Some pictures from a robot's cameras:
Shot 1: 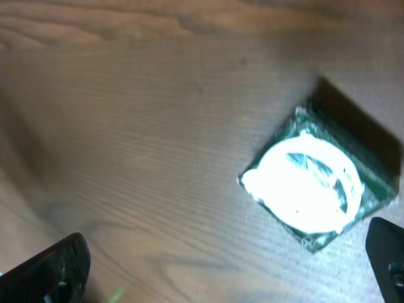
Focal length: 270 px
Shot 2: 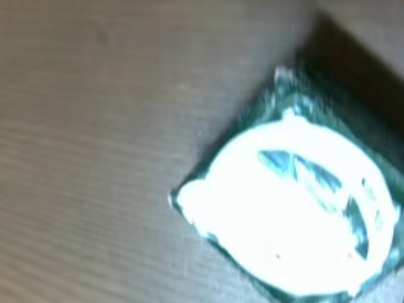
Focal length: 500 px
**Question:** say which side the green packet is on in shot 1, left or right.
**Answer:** right

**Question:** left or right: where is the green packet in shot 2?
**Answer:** right

